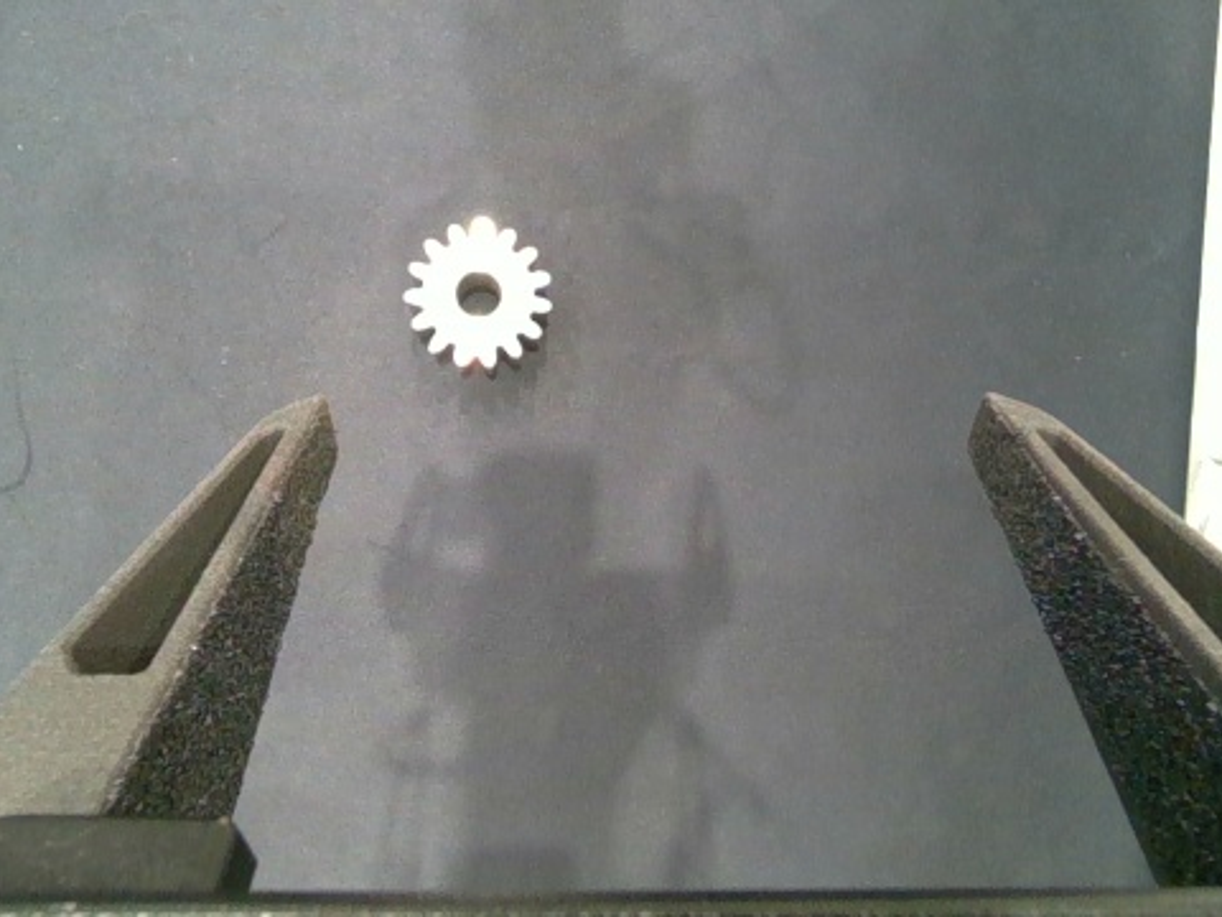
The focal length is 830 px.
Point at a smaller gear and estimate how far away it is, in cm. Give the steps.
Position in the image: (477, 296)
Endpoints: (447, 243), (516, 358)
Span in pixels = √((516 - 447)² + (358 - 243)²) = 134 px
Actual span ≈ 4.7 cm
Depth = focal length · actual span / span in pixels = 830 · 4.7 / 134 = 29.1 cm
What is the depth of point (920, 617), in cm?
33.3
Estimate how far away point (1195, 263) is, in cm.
34.1
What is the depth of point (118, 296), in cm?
29.9
